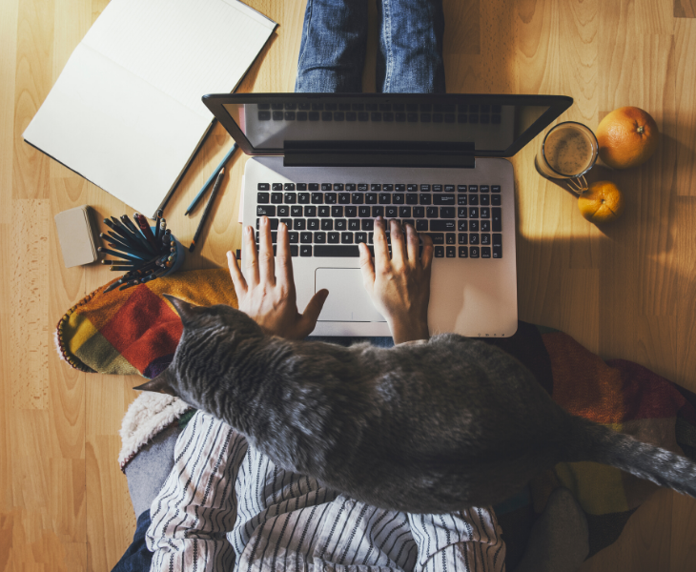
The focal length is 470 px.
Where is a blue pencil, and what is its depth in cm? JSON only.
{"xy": [211, 179], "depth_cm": 70.3}
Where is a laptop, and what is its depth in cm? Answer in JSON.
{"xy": [398, 182], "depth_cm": 63.2}
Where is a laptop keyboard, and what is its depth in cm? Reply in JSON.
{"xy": [370, 201], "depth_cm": 63.5}
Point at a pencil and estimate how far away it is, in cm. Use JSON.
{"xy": [207, 209], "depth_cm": 70.3}
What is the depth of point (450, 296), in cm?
63.5
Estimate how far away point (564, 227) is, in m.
0.68
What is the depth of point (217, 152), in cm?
70.3
